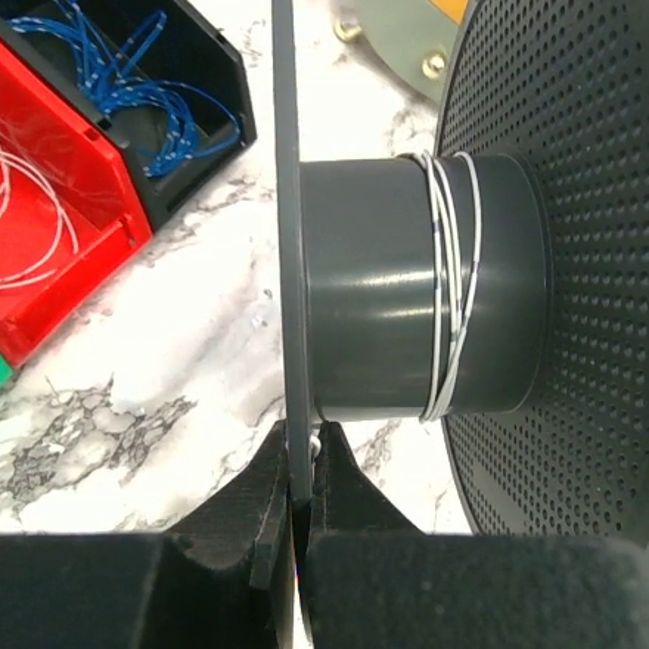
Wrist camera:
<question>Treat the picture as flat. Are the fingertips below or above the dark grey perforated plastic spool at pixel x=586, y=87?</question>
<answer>below</answer>
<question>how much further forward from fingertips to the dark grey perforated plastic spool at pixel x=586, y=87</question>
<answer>2.3 inches</answer>
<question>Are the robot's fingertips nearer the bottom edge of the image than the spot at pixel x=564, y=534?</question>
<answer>no</answer>
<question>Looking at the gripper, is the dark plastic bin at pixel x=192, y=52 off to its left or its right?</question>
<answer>left</answer>
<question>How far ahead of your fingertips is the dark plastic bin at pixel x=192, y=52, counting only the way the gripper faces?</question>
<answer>13.2 inches</answer>
